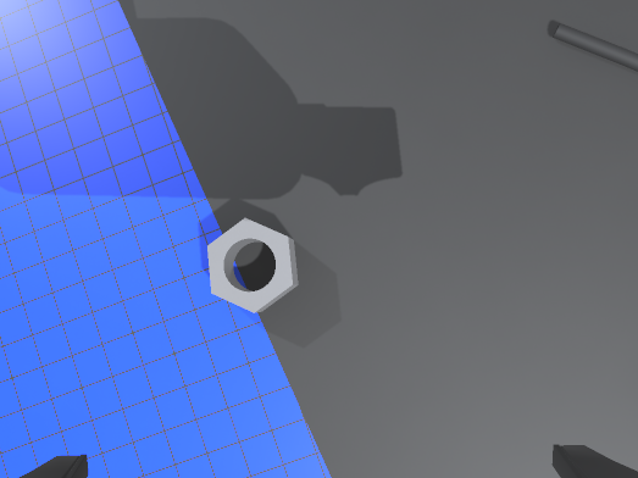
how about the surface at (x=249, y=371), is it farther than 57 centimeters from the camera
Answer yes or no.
No

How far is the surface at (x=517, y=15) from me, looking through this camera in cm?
Roughly 26 centimeters

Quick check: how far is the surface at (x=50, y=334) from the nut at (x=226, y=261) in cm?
Roughly 9 centimeters

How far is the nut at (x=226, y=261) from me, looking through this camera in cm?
Roughly 25 centimeters

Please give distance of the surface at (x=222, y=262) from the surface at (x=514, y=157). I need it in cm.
Roughly 12 centimeters

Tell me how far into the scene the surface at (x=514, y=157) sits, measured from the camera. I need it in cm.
Roughly 26 centimeters

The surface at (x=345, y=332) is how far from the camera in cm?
Roughly 26 centimeters

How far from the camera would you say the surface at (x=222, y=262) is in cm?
Roughly 25 centimeters

